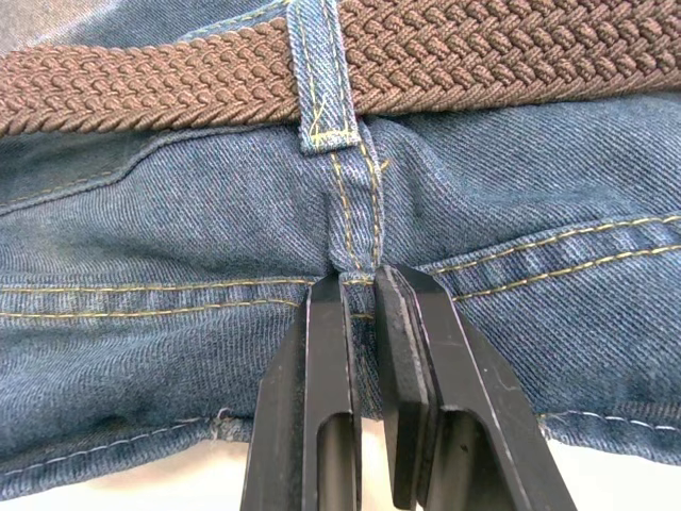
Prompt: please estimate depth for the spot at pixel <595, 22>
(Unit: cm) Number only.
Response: 9.4

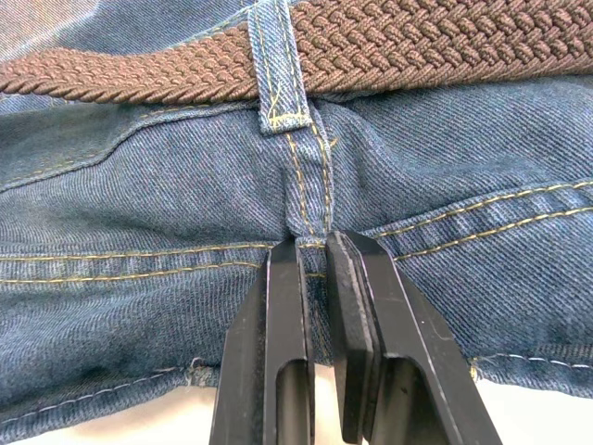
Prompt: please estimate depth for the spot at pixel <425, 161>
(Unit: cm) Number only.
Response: 9.9

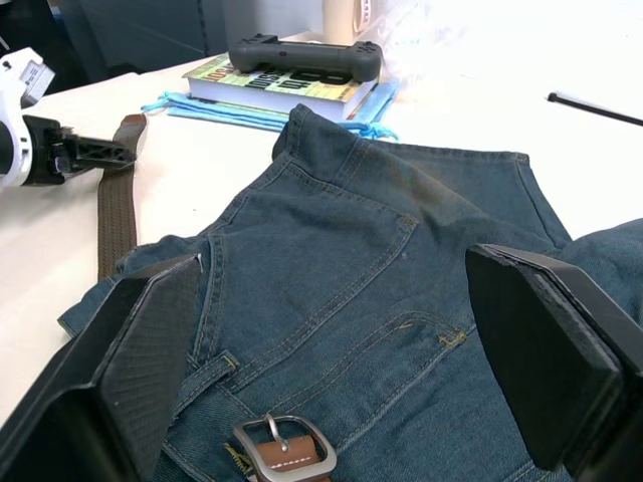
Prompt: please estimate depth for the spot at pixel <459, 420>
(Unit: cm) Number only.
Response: 20.1

